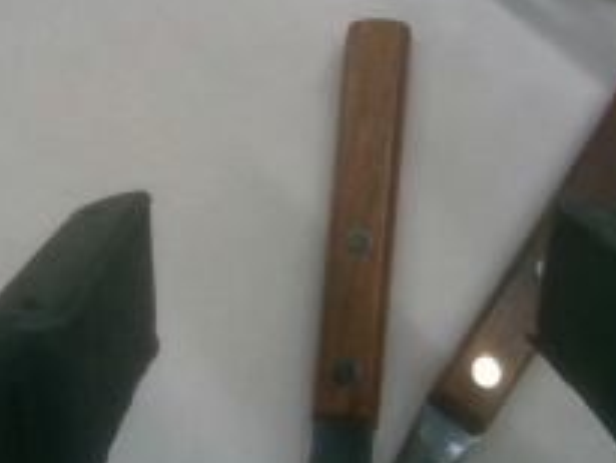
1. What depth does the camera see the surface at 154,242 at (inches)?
~6 inches.
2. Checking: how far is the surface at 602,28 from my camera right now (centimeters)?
~18 centimeters.
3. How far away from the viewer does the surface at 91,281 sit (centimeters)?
~7 centimeters.
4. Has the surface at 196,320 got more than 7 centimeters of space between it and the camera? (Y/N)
Y.
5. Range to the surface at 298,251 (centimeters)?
~15 centimeters.
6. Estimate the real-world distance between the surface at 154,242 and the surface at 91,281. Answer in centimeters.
~8 centimeters.
